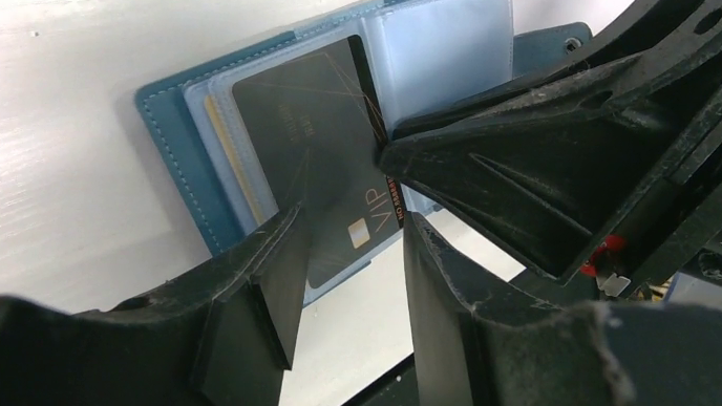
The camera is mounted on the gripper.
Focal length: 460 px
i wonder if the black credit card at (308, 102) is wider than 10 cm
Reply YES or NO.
NO
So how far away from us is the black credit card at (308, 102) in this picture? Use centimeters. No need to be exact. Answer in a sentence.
Looking through the camera, the black credit card at (308, 102) is about 16 cm away.
